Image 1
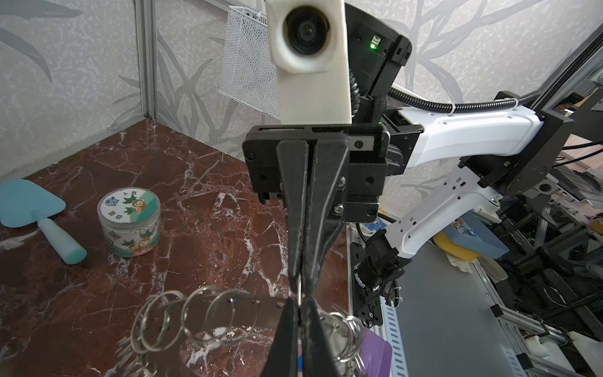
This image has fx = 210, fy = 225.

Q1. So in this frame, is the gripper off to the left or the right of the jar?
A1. Right.

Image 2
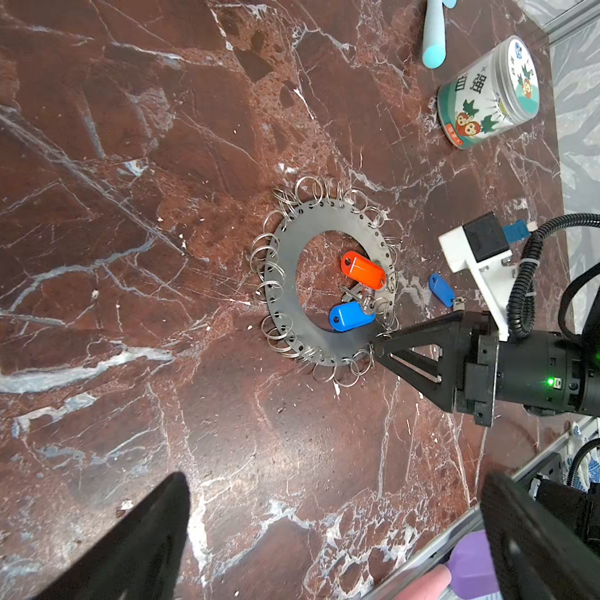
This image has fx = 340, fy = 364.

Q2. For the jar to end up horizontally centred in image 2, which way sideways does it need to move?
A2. Left.

